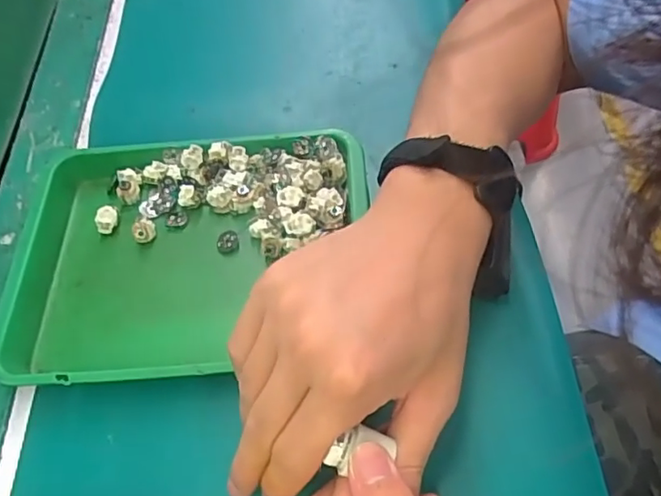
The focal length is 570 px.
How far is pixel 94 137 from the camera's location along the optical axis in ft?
1.42

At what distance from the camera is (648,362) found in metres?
0.45

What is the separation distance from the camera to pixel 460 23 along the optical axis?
0.38 m

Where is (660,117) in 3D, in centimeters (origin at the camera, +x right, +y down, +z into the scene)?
(21.8, -8.6, 36.7)

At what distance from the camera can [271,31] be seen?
0.47 metres

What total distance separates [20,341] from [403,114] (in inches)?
11.42

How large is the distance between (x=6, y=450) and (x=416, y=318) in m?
0.24

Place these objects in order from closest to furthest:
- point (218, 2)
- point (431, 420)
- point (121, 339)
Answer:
point (431, 420)
point (121, 339)
point (218, 2)

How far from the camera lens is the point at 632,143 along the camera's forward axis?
38.0 centimetres

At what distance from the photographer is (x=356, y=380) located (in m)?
0.22

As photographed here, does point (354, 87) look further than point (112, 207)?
Yes

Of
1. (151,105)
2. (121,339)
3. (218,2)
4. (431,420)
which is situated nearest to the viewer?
(431,420)

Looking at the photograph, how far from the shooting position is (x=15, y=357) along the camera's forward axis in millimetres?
327

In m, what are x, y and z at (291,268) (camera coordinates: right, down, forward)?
(-0.017, 0.009, 0.251)

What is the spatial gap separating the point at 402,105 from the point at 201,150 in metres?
0.15

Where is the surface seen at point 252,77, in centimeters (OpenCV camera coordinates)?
(-5.9, -13.0, 44.2)

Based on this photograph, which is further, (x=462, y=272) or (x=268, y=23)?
(x=268, y=23)

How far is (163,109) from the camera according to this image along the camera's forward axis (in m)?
0.43

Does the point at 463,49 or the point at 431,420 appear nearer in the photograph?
the point at 431,420

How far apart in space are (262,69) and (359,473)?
0.32 m

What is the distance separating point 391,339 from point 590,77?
0.25m

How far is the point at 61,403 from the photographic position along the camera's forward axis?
0.33m

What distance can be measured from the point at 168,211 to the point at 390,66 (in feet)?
0.66
